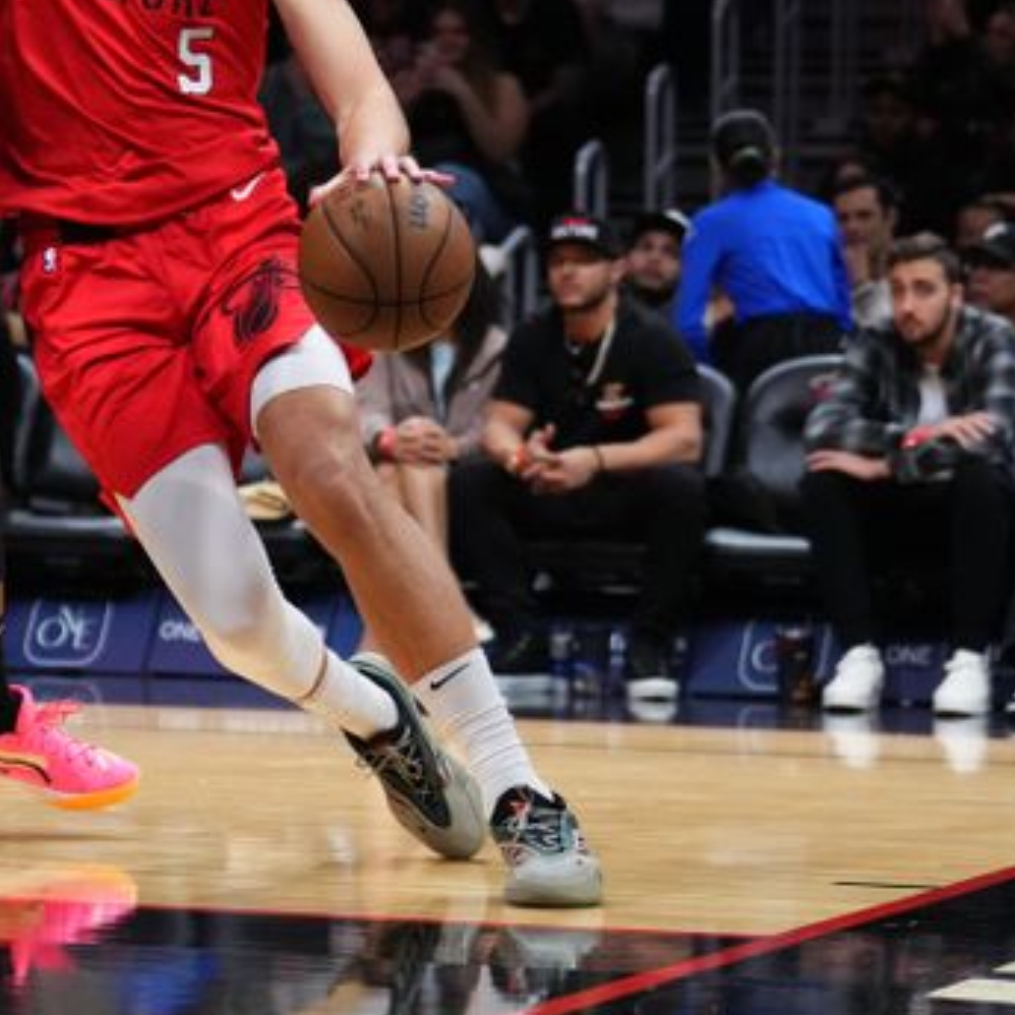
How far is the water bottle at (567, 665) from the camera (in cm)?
1078.9
